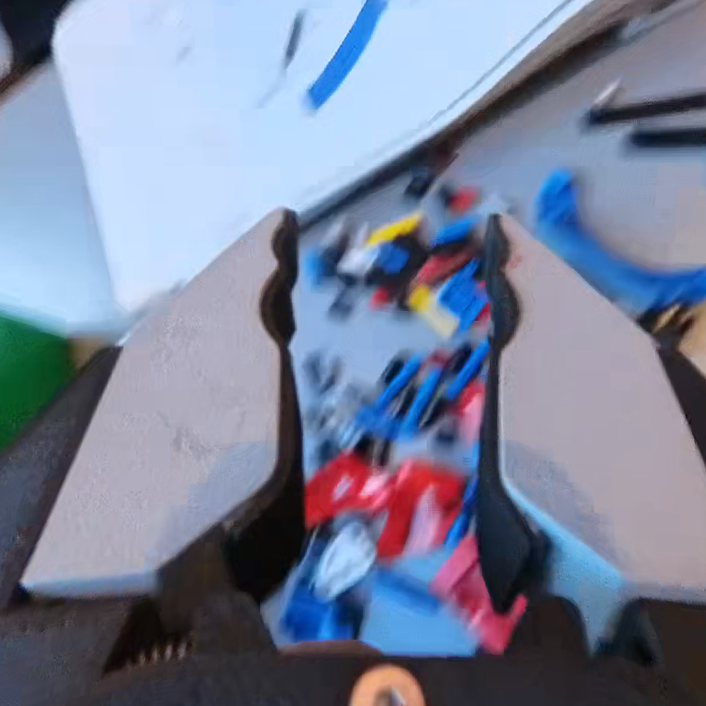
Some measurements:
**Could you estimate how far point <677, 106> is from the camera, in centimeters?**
21.7cm.

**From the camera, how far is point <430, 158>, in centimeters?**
25.4cm.

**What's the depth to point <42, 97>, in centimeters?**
34.7cm.

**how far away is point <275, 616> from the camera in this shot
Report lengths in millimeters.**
250mm.

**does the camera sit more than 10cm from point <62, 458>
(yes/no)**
No.

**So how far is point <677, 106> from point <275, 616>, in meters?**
0.245m.

